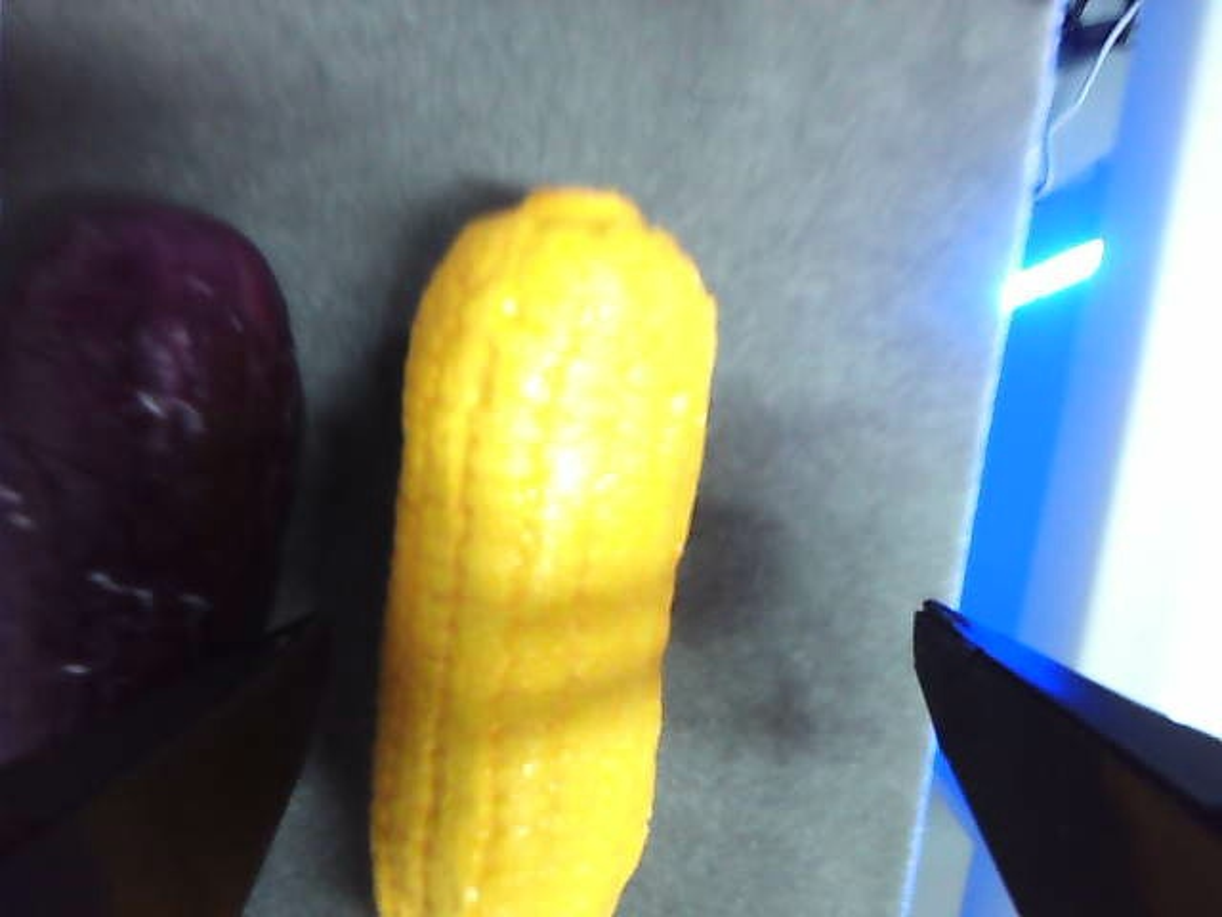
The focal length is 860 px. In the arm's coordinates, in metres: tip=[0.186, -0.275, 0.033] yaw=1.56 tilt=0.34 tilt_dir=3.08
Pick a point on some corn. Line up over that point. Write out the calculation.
Corn: at (537, 554)
Spot straight below the gripper: (624, 634)
Gap right in the picture ≈ -0.012 m
Gap up in the picture ≈ 0.015 m
Picture right, in the arm's axes = (cos(yaw), sin(yaw)) = (cos(1.56), sin(1.56)) = (0.011, 1.000)
Picture up, in the arm's axes = (-sin(yaw), cos(yaw)) = (-1.000, 0.011)
Move = gap right × picture right + gap up × picture up = -0.012 × (0.011, 1.000) + 0.015 × (-1.000, 0.011) = (-0.015, -0.012) m
New position = tip + move = (0.186, -0.275) + (-0.015, -0.012) = (0.171, -0.287) m
Length of the move = √((-0.015)² + (-0.012)²) = 0.019 m
Lined up already (within 0.02 m)? 0.019 < 0.02, so yes
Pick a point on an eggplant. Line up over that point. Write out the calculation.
Eggplant: at (134, 480)
Spot straight below the gripper: (624, 634)
Gap right in the picture ≈ -0.067 m
Gap up in the picture ≈ 0.025 m
Picture right, in the arm's axes = (cos(yaw), sin(yaw)) = (cos(1.56), sin(1.56)) = (0.011, 1.000)
Picture up, in the arm's axes = (-sin(yaw), cos(yaw)) = (-1.000, 0.011)
Move = gap right × picture right + gap up × picture up = -0.067 × (0.011, 1.000) + 0.025 × (-1.000, 0.011) = (-0.026, -0.067) m
New position = tip + move = (0.186, -0.275) + (-0.026, -0.067) = (0.160, -0.342) m
Length of the move = √((-0.026)² + (-0.067)²) = 0.072 m
Lined up already (within 0.02 m)? 0.072 ≥ 0.02, so no
